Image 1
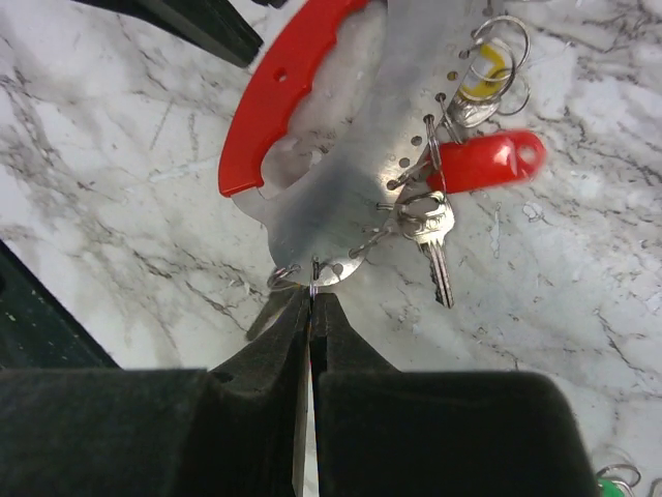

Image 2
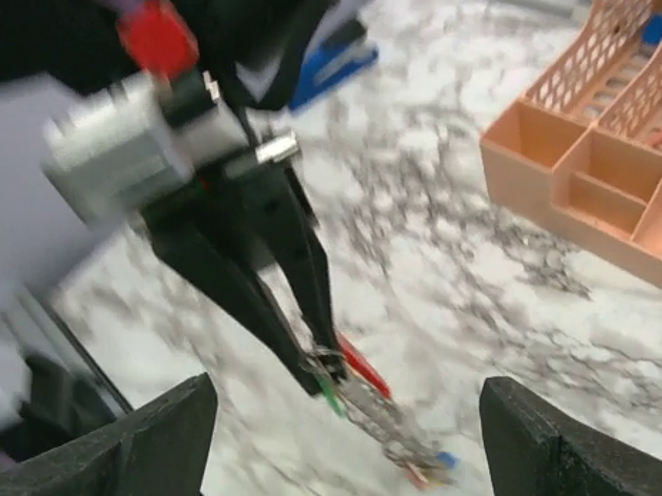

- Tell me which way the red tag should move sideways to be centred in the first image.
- Left.
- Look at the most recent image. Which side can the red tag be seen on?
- Left.
